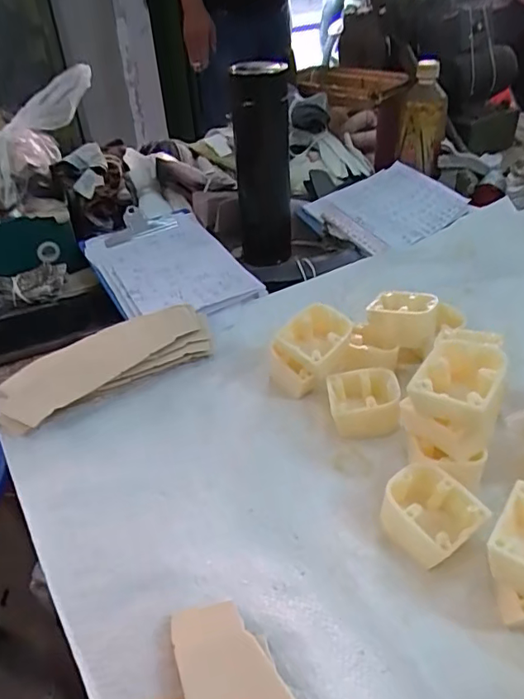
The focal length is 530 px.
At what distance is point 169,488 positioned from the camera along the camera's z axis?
39.0cm

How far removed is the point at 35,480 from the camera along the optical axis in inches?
15.81

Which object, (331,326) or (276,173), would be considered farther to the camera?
(276,173)

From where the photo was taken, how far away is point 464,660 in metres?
0.289

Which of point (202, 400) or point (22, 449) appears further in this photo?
point (202, 400)

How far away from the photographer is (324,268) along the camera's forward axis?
0.642 metres

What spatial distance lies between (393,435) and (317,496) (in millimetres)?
92

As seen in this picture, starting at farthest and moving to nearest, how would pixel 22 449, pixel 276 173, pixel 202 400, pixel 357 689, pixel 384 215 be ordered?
1. pixel 384 215
2. pixel 276 173
3. pixel 202 400
4. pixel 22 449
5. pixel 357 689

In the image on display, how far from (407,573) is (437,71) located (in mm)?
748

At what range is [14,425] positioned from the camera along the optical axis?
17.41 inches

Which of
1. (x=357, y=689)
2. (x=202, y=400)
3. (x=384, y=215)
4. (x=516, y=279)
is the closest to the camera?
(x=357, y=689)

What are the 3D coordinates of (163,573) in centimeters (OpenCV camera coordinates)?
(-6.2, 14.1, 33.2)

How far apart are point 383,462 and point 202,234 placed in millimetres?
386

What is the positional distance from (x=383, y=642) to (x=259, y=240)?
519mm

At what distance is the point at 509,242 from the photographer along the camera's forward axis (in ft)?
2.203

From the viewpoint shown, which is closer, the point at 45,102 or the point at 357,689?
the point at 357,689

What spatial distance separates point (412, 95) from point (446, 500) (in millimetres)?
680

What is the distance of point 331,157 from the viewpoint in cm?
83.6

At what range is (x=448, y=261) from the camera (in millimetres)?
674

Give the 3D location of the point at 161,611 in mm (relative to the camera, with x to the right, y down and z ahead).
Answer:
(-59, 154, 310)

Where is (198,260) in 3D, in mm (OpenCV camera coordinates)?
(-74, -104, 620)

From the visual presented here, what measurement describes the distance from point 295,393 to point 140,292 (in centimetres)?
22.1

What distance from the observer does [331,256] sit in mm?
662
